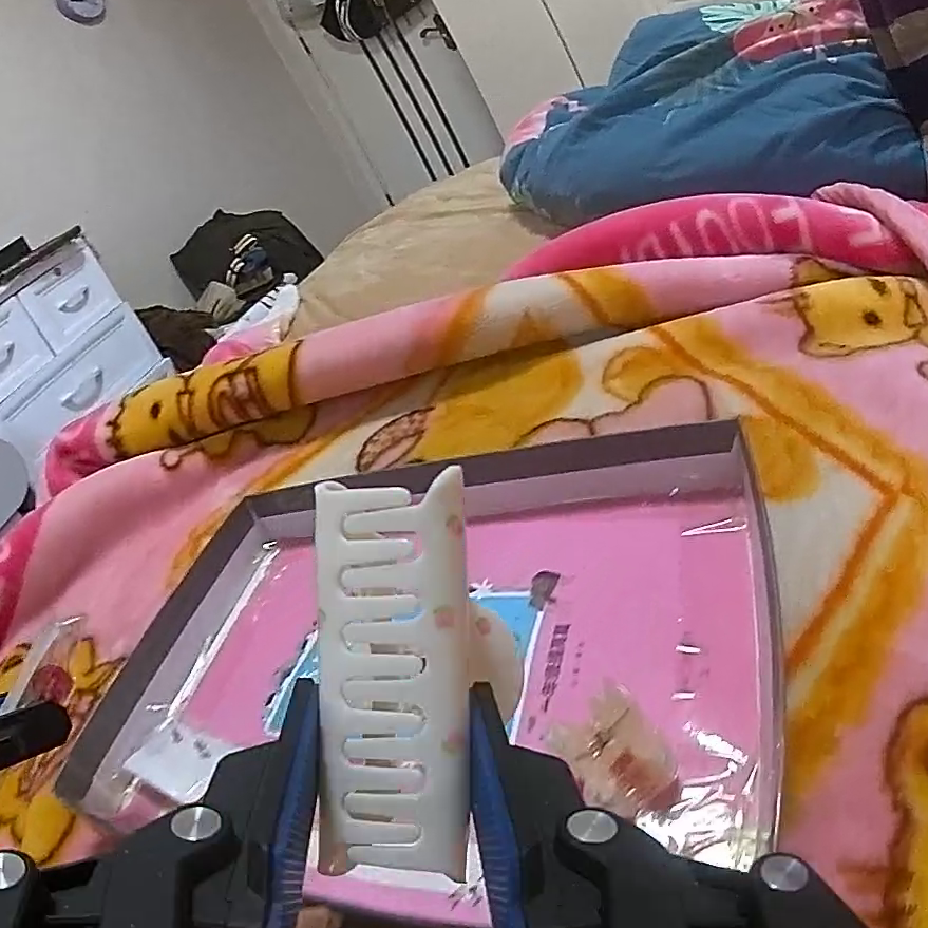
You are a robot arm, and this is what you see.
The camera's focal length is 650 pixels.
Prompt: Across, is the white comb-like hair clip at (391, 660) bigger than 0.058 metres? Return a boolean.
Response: False

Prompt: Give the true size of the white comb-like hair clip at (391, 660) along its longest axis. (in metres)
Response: 0.067

